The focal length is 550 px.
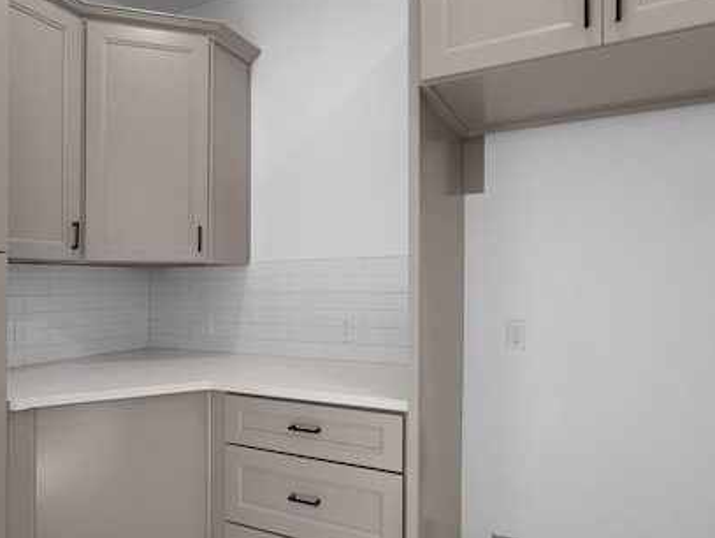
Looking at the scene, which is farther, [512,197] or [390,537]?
[512,197]

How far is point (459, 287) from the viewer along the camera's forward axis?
83.8 inches

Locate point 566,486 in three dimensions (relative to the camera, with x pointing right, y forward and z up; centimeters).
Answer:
(75, 206, -79)

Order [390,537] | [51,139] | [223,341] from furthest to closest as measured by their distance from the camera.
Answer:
1. [223,341]
2. [51,139]
3. [390,537]

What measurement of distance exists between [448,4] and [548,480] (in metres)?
1.67

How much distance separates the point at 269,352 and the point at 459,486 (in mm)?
1058

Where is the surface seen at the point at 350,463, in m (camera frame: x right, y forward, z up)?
(-0.03, 1.73, -0.61)

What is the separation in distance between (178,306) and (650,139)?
2.25 metres

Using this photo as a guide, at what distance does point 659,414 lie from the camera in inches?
76.3

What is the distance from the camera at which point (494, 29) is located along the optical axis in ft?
4.95

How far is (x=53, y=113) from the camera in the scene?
1.99 meters

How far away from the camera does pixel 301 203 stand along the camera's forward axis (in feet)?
8.59

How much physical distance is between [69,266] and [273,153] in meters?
1.09

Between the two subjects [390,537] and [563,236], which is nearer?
[390,537]

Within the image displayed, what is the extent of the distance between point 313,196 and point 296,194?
0.10 meters

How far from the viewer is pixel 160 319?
292cm

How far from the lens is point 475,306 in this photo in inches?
86.1

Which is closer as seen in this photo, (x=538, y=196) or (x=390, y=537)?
(x=390, y=537)

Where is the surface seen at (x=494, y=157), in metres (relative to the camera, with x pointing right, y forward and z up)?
(0.52, 2.17, 0.43)

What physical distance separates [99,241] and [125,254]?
115 mm

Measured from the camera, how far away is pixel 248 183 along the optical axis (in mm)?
2715

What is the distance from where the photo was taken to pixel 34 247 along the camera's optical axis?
1.93 metres

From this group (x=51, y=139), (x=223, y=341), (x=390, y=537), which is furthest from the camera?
(x=223, y=341)
